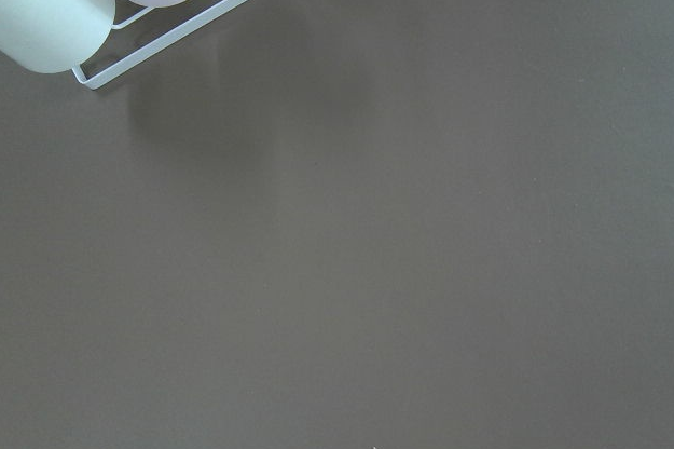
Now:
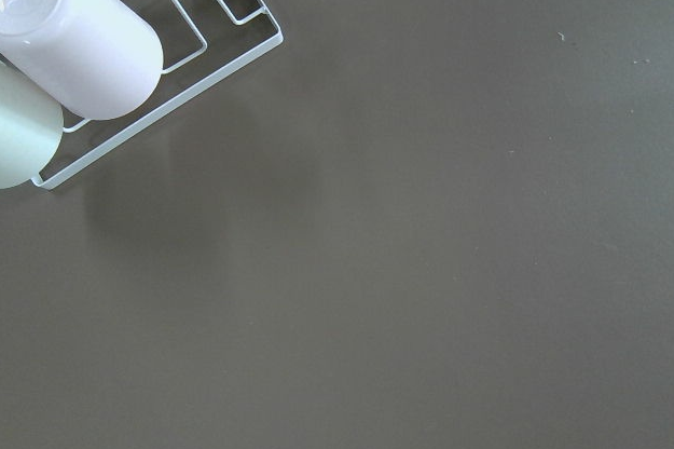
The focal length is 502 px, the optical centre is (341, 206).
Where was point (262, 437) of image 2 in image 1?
[298, 354]
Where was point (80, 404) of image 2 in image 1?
[116, 307]
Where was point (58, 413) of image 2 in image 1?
[94, 315]
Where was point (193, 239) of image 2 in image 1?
[238, 150]
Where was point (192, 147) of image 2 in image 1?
[241, 54]
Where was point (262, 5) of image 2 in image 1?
out of view
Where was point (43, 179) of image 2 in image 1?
[87, 77]
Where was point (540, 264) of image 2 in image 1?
[601, 201]
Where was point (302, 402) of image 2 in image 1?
[341, 322]
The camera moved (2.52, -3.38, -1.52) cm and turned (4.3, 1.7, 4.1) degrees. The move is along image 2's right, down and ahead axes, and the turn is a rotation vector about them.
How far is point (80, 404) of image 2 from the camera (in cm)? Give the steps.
Same point in image 1: (116, 307)
Lens distortion: small
With the camera's turn undone = (116, 307) rotated by (-4.3, -1.7, -4.1) degrees = (103, 366)
Parallax in y = 366 - 404 = -38 px
Pixels from centre = 366 - 206 = 160 px
Depth = (focal length * move down - pixels from centre * move ahead) / parallax = (502 * (-3.38) - 160 * (-1.52)) / (-38) = (-1696.76 - (-243.2)) / (-38) = -1453.56 / (-38) = 38.3 cm
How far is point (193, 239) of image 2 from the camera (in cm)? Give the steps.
Same point in image 1: (238, 150)
Lens distortion: small
With the camera's turn undone = (238, 150) rotated by (-4.3, -1.7, -4.1) degrees = (221, 196)
Parallax in y = 196 - 239 = -43 px
Pixels from centre = 196 - 206 = -10 px
Depth = (focal length * move down - pixels from centre * move ahead) / parallax = (502 * (-3.38) - (-10) * (-1.52)) / (-43) = (-1696.76 - 15.2) / (-43) = -1711.96 / (-43) = 39.8 cm
